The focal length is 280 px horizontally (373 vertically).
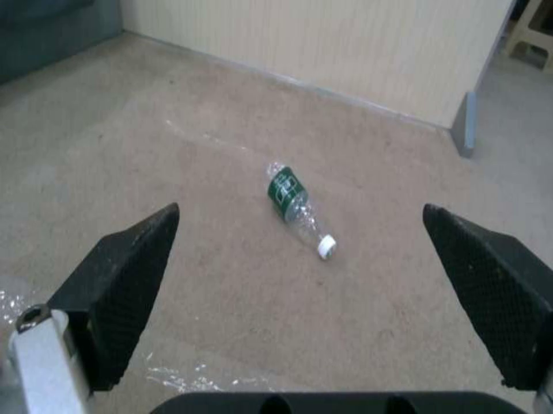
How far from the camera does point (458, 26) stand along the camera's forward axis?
2.825ft

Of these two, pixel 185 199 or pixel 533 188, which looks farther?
pixel 533 188

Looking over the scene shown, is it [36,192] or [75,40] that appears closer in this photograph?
[36,192]

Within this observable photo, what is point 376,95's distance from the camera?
1.014 metres

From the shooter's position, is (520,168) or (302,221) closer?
(302,221)

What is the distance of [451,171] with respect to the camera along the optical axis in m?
0.800

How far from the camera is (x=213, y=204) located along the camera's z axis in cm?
52.4

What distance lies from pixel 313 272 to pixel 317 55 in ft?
2.361

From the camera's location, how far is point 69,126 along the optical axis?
617 mm

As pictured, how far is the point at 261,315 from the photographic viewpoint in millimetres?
394

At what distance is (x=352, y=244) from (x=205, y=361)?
305 millimetres

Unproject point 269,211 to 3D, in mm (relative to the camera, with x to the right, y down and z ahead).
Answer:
(-18, 6, 539)

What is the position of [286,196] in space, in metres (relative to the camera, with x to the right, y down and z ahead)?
(0.013, -0.014, 0.501)

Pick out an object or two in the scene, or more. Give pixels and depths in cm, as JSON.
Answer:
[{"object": "bottle", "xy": [296, 207], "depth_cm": 49.6}]

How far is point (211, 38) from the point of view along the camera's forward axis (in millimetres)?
1039

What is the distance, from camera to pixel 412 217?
24.33 inches

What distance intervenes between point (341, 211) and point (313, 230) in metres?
0.114

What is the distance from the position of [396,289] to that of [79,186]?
577 millimetres
